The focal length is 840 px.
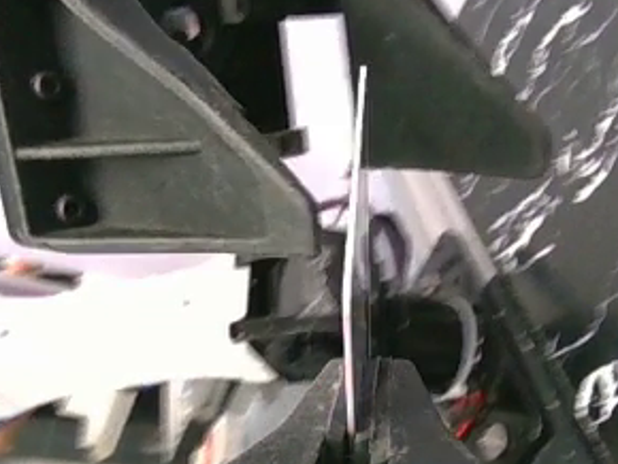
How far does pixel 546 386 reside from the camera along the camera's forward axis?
441mm

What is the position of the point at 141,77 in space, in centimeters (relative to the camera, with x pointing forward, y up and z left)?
(19.4, 3.4, 3.7)

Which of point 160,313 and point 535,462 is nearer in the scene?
point 535,462

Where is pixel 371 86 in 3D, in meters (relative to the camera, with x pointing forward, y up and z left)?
(0.275, 0.047, -0.021)

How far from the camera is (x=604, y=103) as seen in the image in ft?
1.516

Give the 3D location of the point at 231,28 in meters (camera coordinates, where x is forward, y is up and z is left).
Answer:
(0.267, 0.063, 0.023)

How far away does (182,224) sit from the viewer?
19.9 cm

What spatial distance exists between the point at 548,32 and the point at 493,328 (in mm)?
199

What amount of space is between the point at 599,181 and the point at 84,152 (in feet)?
1.057

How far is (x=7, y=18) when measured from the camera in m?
0.202

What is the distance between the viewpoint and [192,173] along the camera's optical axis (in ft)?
0.630

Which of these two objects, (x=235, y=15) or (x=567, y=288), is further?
(x=567, y=288)

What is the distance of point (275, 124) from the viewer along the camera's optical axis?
28.7cm

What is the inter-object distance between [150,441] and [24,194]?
4.558 feet

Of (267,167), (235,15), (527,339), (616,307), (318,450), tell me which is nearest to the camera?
(318,450)

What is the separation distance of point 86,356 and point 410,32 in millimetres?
296

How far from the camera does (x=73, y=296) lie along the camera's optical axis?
49.1 centimetres

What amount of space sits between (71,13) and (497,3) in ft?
1.555

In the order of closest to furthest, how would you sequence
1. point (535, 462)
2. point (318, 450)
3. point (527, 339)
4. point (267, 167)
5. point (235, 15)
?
point (318, 450) < point (267, 167) < point (235, 15) < point (535, 462) < point (527, 339)

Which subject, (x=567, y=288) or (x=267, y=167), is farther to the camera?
(x=567, y=288)

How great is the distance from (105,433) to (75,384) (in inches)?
41.14

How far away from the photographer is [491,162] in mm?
250

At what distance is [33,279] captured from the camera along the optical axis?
508mm
